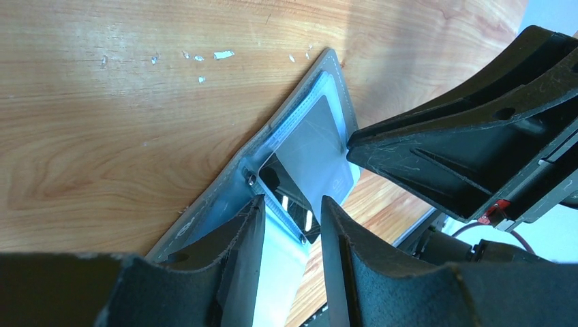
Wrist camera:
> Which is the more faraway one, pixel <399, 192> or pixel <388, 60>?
Pixel <399, 192>.
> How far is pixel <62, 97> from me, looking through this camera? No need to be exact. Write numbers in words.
Eight centimetres.
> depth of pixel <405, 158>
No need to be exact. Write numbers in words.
Seventeen centimetres.
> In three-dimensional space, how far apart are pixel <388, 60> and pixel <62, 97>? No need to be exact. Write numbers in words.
Nineteen centimetres.
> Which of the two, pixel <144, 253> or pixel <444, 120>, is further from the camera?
Pixel <444, 120>.
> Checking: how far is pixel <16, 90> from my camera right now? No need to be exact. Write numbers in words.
Seven centimetres.
